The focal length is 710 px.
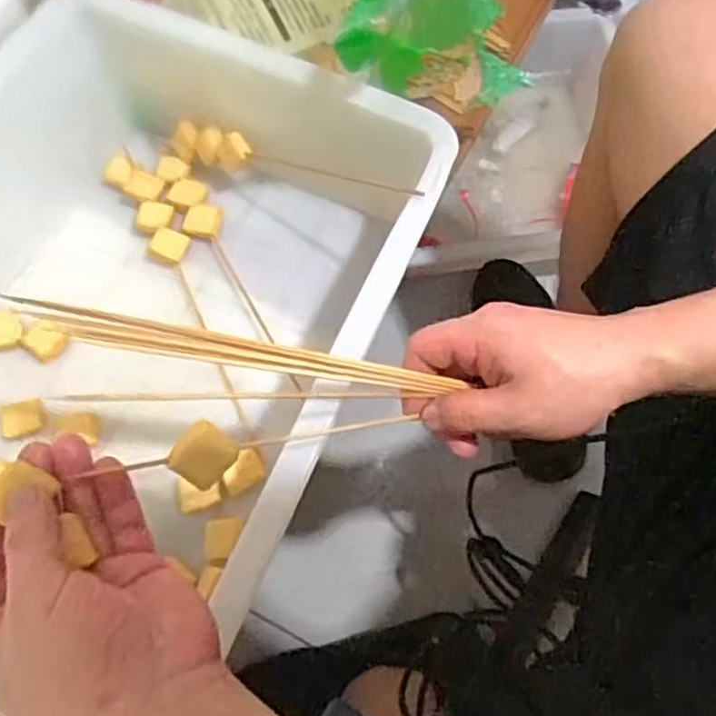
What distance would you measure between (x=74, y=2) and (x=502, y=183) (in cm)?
53.1

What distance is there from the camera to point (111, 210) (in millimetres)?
588

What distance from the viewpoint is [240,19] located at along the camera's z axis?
495 millimetres

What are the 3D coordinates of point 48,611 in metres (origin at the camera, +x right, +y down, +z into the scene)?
(-0.116, 0.095, 0.293)

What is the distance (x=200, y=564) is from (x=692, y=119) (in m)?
0.43

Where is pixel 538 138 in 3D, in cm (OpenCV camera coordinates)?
(24.0, -29.2, 88.5)

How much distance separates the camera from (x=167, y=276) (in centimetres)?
57.7

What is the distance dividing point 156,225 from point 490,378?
1.060 ft

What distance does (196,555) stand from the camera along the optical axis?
0.49 meters

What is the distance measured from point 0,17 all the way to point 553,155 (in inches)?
24.54

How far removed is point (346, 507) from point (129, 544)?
0.46m

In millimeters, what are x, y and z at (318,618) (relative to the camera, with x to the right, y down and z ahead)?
(-35, 262, 763)

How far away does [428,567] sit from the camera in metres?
0.78

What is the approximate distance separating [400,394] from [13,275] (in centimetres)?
32.5

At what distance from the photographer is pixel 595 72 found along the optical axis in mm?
903

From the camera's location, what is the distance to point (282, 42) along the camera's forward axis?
0.51 metres

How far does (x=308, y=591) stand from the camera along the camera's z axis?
0.77 m

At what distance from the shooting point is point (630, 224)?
47.2 cm
